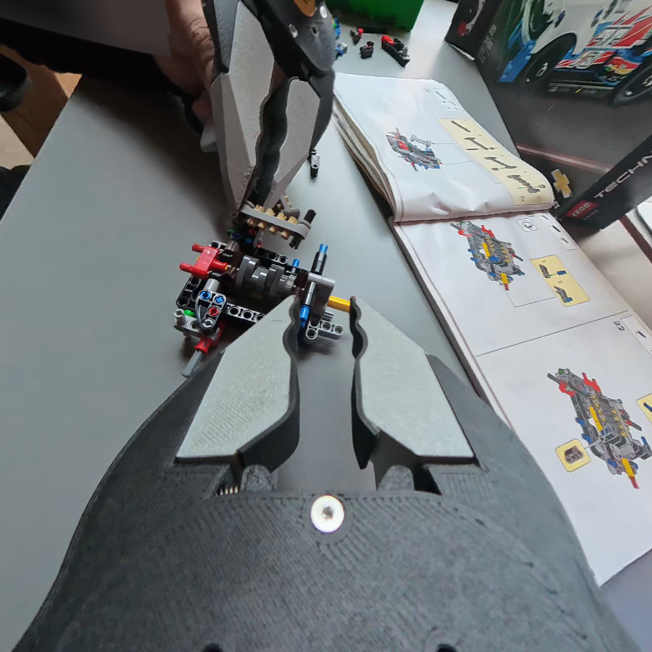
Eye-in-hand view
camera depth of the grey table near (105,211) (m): 0.20
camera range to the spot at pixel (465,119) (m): 0.36
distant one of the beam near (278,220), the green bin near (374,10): green bin
